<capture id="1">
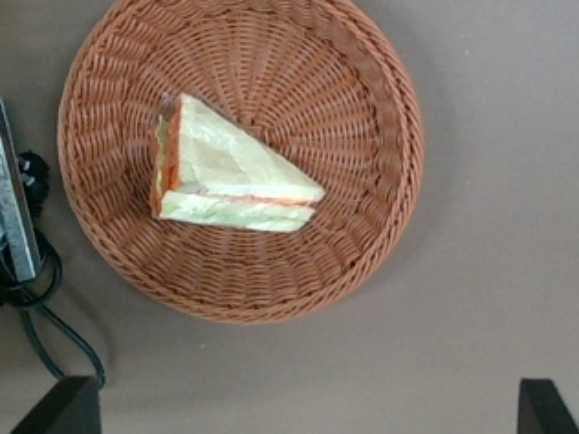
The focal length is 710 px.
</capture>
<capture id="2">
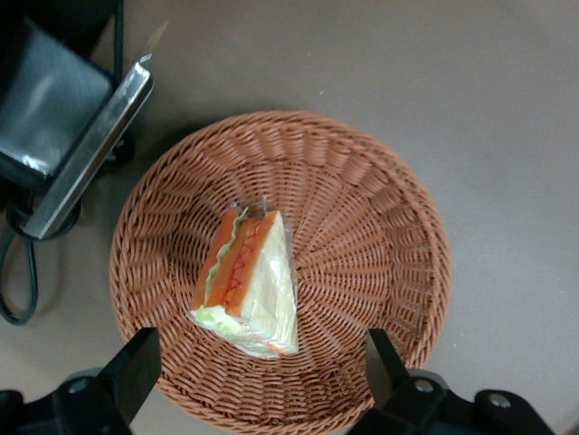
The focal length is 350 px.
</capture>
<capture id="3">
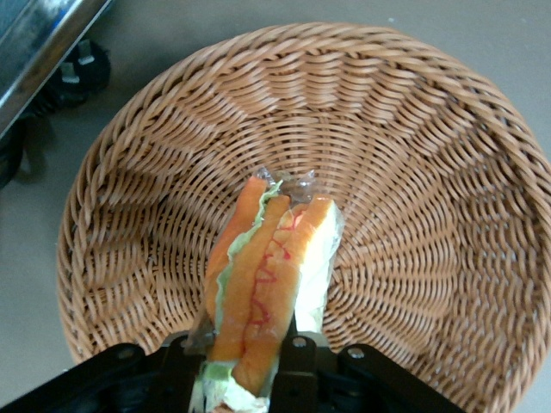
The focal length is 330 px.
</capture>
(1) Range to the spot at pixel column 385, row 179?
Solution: about 21.8 centimeters
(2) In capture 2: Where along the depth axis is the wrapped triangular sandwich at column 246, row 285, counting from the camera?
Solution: about 23.4 centimeters
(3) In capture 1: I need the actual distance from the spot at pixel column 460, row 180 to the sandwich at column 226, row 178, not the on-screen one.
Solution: about 21.4 centimeters
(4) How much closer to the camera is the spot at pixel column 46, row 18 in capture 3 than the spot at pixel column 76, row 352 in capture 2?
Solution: 23.0 centimeters
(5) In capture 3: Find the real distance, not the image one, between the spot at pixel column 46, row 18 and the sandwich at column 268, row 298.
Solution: about 14.7 centimeters
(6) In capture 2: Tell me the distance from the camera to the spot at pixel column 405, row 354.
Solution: about 31.3 centimeters
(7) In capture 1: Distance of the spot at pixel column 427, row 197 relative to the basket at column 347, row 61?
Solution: about 14.0 centimeters
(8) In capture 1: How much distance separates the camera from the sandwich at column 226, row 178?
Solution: about 52.9 centimeters
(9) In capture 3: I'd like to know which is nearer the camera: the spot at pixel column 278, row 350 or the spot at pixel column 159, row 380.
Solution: the spot at pixel column 159, row 380
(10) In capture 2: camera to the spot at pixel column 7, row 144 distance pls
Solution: about 27.9 centimeters
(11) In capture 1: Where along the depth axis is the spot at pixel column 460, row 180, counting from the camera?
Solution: about 61.4 centimeters
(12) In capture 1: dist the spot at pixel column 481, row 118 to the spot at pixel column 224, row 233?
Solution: about 24.6 centimeters
